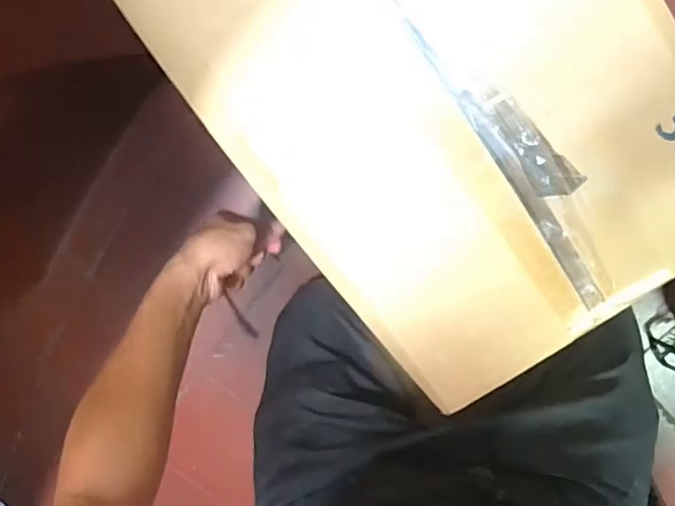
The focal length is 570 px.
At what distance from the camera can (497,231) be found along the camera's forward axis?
37.4 cm

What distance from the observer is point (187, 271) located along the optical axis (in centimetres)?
48.6

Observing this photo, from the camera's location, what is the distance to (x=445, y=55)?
345 millimetres

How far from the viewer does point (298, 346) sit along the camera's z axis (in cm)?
55.8

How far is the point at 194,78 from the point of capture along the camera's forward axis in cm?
38.0

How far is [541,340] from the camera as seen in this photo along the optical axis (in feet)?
1.291

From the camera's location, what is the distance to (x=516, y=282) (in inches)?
15.01

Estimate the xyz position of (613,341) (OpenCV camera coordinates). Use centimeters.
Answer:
(26.0, 8.1, 48.7)

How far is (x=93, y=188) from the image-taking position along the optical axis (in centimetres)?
70.5

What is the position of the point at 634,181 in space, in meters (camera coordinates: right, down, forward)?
(0.196, -0.054, 0.343)

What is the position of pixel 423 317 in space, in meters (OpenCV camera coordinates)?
(0.062, 0.046, 0.404)

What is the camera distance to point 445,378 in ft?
1.364
